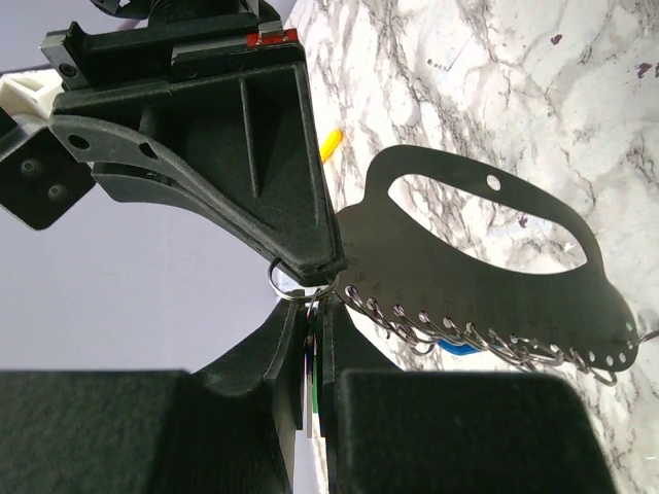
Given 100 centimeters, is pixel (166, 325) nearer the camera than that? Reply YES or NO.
YES

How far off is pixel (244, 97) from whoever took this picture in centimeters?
15.0

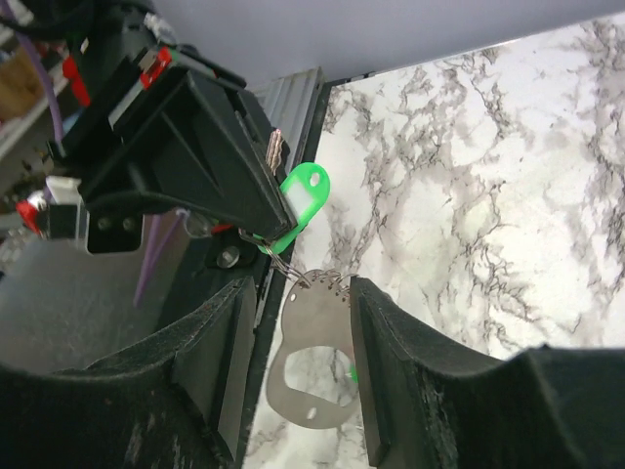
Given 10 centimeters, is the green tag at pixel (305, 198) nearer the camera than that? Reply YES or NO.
NO

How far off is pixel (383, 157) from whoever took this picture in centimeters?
46.2

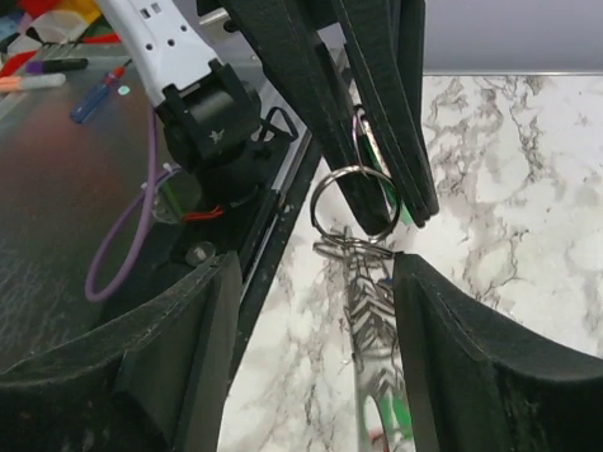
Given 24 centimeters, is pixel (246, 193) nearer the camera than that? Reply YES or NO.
NO

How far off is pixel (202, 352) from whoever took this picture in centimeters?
10.9

